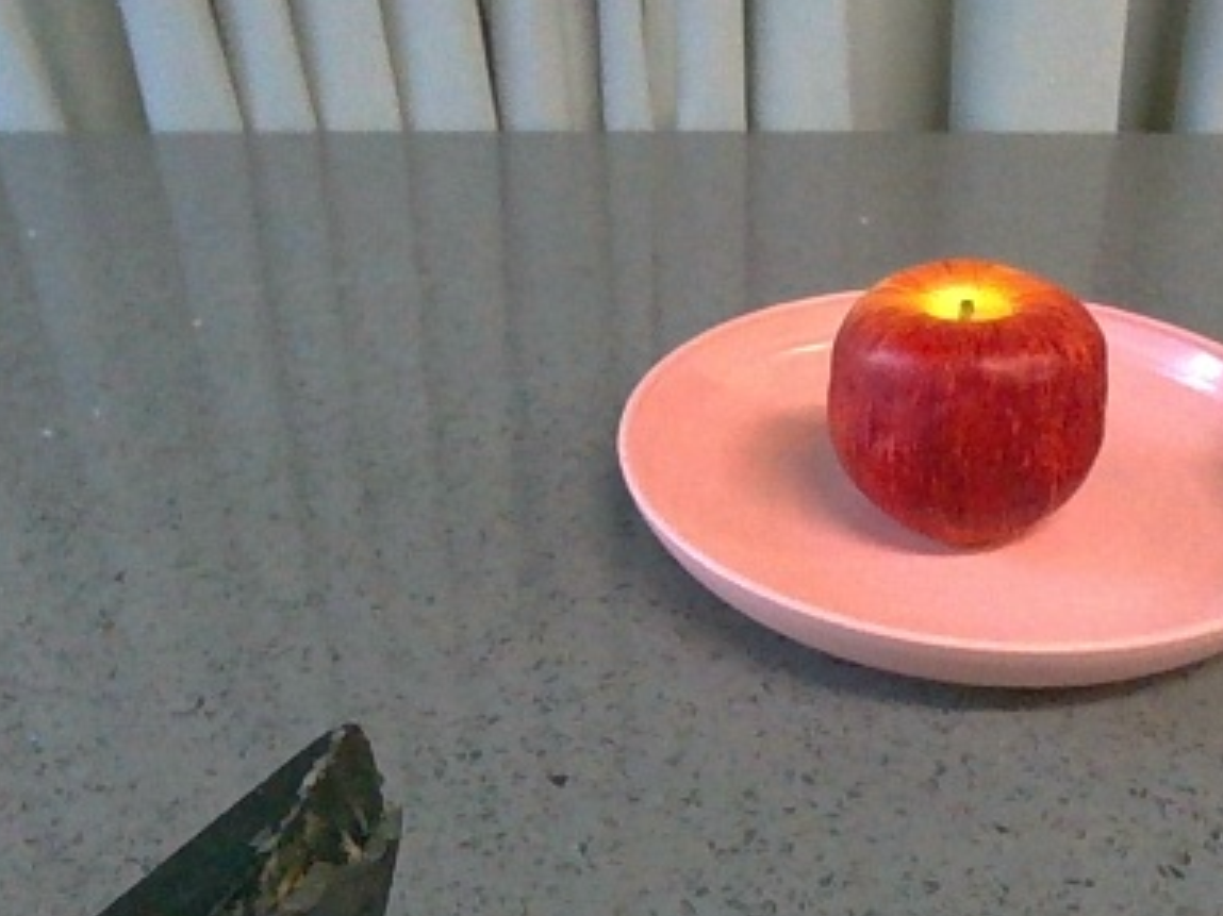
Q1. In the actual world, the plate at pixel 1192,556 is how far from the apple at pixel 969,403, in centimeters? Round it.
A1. I get 8cm.

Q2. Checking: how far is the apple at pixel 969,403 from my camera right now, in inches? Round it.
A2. Around 12in.

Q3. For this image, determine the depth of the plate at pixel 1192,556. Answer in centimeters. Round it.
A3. Maybe 33cm.

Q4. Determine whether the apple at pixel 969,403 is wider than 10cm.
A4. no

